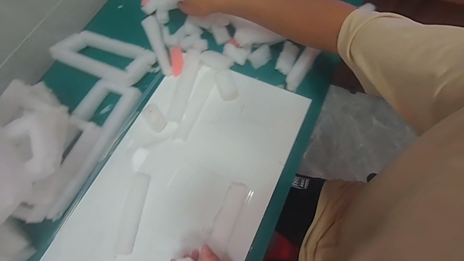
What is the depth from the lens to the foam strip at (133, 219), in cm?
38.9
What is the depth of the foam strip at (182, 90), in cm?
46.0
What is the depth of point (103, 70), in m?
0.480
